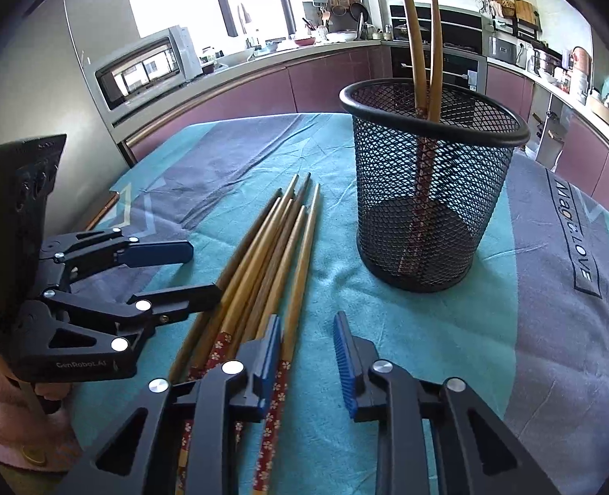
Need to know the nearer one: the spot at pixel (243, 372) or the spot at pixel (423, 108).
The spot at pixel (243, 372)
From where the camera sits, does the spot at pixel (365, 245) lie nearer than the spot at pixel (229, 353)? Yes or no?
No
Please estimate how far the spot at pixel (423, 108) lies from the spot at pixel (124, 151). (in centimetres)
65.4 centimetres
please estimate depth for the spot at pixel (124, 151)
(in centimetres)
46.8 centimetres
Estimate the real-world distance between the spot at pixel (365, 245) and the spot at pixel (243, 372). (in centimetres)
9.9 centimetres
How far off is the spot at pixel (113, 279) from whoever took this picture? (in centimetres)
18.2 centimetres
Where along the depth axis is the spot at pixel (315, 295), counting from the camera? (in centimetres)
14.0 centimetres
